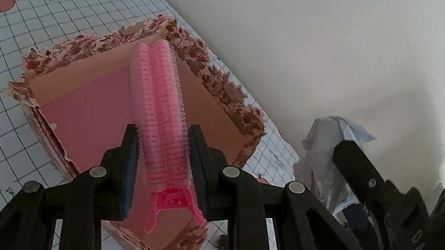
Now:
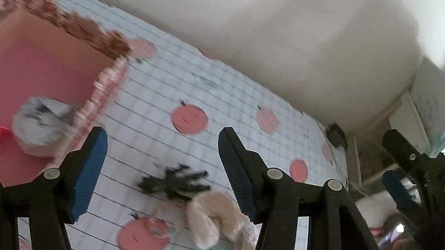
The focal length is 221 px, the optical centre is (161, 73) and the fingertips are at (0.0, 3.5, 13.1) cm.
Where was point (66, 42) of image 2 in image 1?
[198, 92]
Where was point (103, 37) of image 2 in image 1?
[241, 107]
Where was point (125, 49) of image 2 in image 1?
[259, 128]
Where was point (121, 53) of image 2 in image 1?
[254, 131]
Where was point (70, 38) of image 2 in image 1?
[203, 91]
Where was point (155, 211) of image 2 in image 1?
out of view
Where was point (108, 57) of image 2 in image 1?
[235, 125]
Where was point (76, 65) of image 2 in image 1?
[200, 118]
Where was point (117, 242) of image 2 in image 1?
out of view
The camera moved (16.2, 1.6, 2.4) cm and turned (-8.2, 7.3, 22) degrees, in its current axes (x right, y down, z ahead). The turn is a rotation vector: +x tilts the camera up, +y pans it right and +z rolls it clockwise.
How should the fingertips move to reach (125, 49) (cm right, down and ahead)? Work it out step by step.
Same point in image 1: (259, 128)
Lens distortion: too large to triangulate
Estimated depth ≈ 28.9 cm
Right of the camera = (x - centre x) × depth / focal length = (125 - 161) × 28.9 / 221 = -4.7 cm
Down from the camera = (y - centre y) × depth / focal length = (49 - 73) × 28.9 / 221 = -3.1 cm
Offset = (right, down, depth) - fingertips = (-4.7, -3.1, 28.9) - (0.0, 3.5, 13.1) = (-4.7, -6.6, 15.8) cm
Between the fingers? no
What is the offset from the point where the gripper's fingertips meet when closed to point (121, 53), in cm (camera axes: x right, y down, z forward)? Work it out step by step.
Same point in image 1: (254, 131)
Lens distortion: too large to triangulate
Estimated depth ≈ 29.9 cm
Right of the camera = (x - centre x) × depth / focal length = (121 - 161) × 29.9 / 221 = -5.4 cm
Down from the camera = (y - centre y) × depth / focal length = (53 - 73) × 29.9 / 221 = -2.7 cm
Offset = (right, down, depth) - fingertips = (-5.4, -2.7, 29.9) - (0.0, 3.5, 13.1) = (-5.4, -6.2, 16.8) cm
Between the fingers? no
